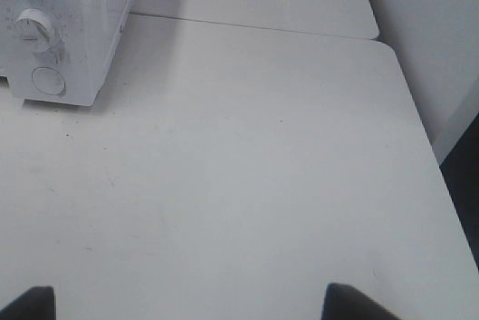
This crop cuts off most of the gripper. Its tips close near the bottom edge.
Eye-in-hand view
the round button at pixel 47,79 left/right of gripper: left
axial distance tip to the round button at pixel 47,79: 16.0 inches
